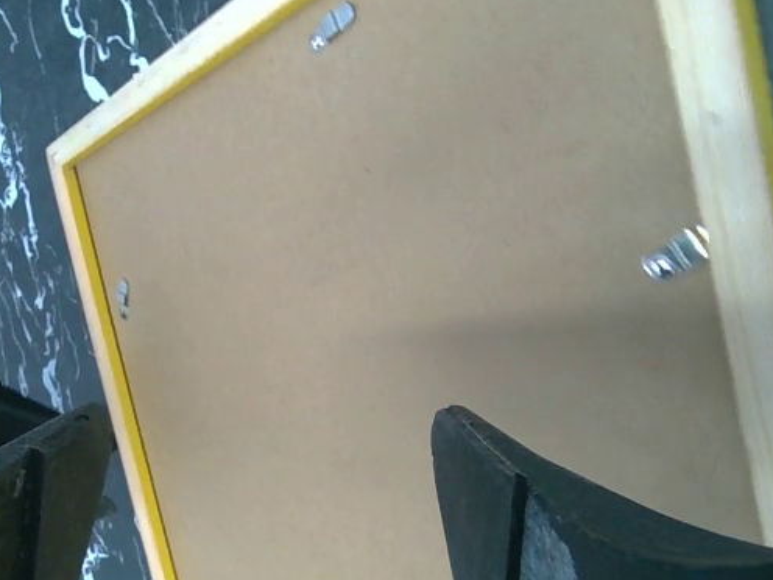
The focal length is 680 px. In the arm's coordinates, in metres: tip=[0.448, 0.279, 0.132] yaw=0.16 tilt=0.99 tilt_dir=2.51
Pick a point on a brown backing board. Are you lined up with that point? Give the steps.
Brown backing board: at (381, 212)
Spot straight below the gripper: (518, 339)
Offset right in the image ≈ -0.057 m
Offset up in the image ≈ 0.040 m
Image right, in the arm's axes = (cos(yaw), sin(yaw)) = (cos(0.16), sin(0.16)) = (0.987, 0.159)
Image up, in the arm's axes = (-sin(yaw), cos(yaw)) = (-0.159, 0.987)
Move = offset right × image right + offset up × image up = -0.057 × (0.987, 0.159) + 0.040 × (-0.159, 0.987) = (-0.063, 0.030) m
Target = tip + move = (0.448, 0.279) + (-0.063, 0.030) = (0.385, 0.309) m
Length of the move = √((-0.063)² + 0.030²) = 0.070 m
Lined up (within 0.02 m)? 0.070 ≥ 0.02, so no
